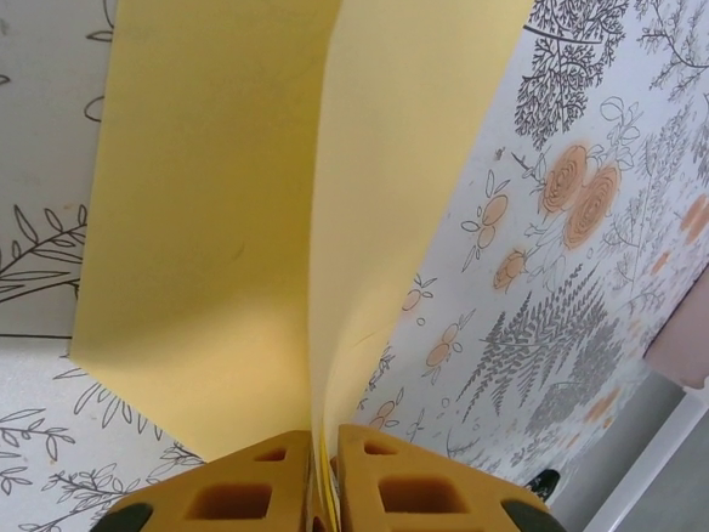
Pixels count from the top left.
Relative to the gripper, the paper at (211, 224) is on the left.
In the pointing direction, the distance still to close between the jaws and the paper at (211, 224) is 2.1 cm.
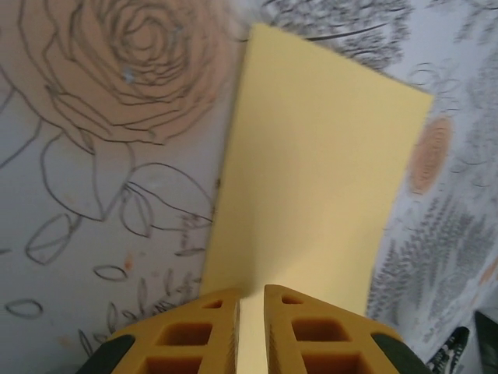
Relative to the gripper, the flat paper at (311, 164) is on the right.
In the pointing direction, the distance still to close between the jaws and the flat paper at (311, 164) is 1.9 cm.
